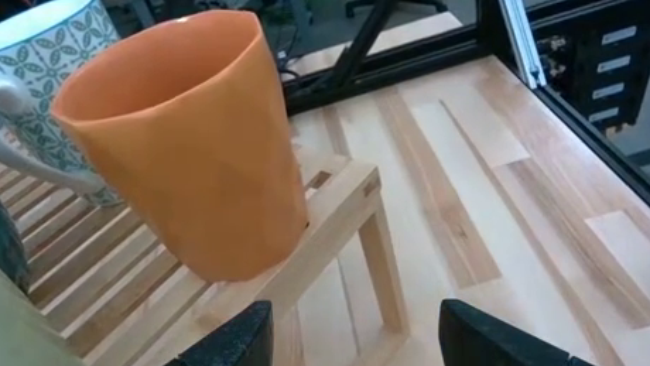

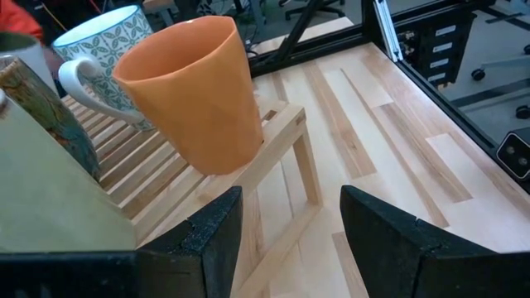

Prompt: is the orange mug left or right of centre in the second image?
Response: left

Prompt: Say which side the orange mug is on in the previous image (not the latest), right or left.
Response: left

